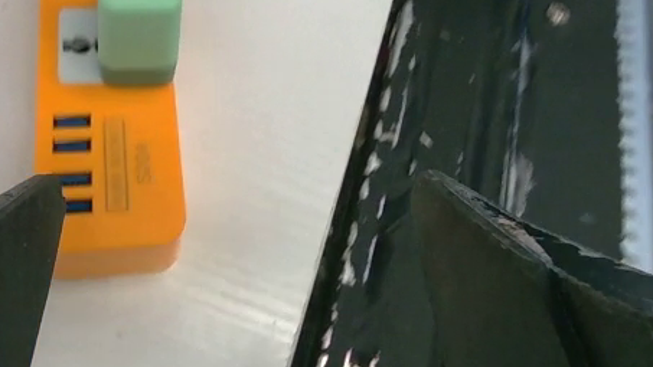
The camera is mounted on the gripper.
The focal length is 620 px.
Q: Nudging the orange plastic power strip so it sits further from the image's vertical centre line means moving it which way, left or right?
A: Left
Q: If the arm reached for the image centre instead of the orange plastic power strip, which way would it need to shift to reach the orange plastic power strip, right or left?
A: Left
